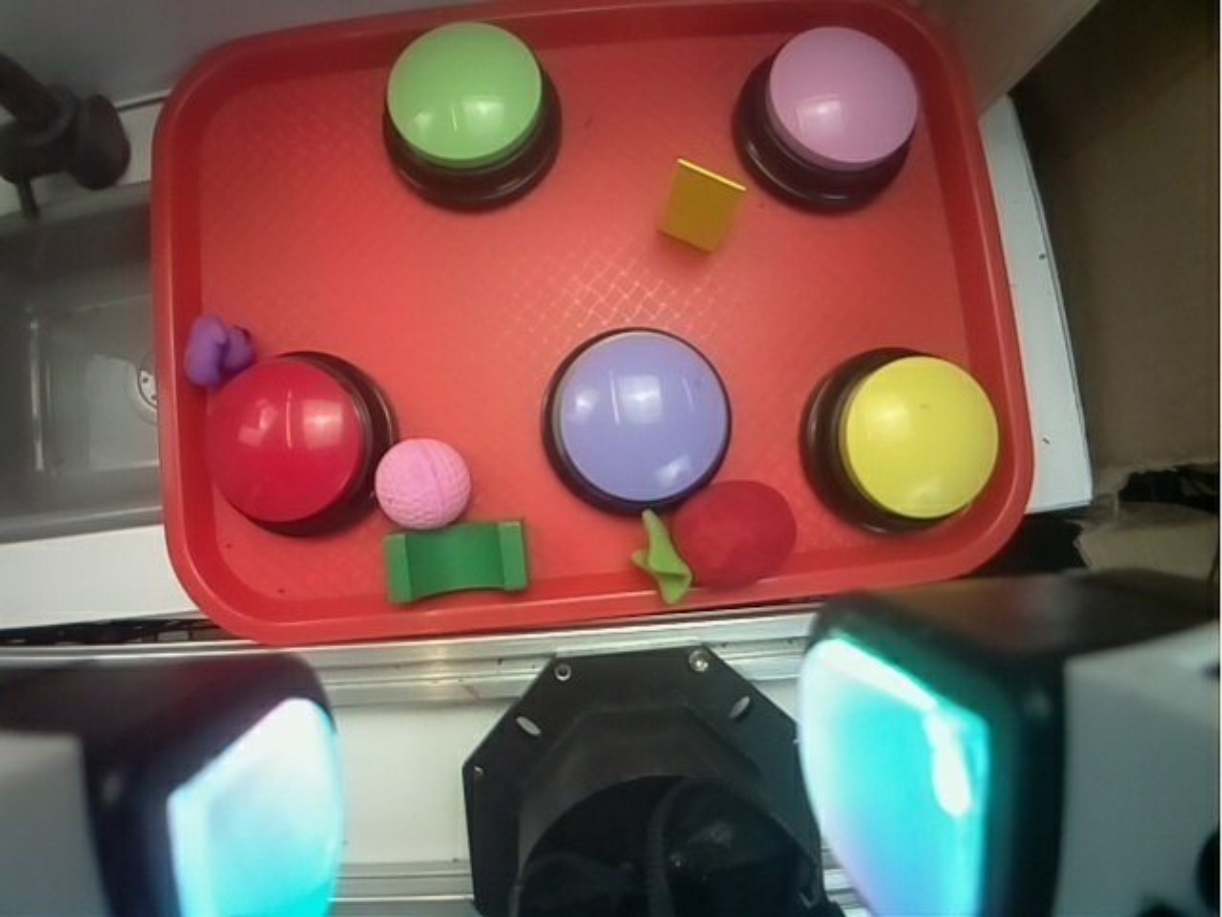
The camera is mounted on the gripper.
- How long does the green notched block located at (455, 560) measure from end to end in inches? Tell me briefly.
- Around 2.3 in, longest side.
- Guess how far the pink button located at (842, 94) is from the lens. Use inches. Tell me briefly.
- Maybe 10.7 in.
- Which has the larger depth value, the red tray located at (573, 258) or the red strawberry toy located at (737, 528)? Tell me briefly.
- The red tray, I'd say.
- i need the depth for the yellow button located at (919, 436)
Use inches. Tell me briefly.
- Depth: 10.2 in.
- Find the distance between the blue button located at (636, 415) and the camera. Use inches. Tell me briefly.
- 10.3 in, roughly.
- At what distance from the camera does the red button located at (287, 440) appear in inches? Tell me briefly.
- Roughly 10.1 in.
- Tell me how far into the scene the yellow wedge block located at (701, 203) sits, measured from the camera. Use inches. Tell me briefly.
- About 10.5 in.
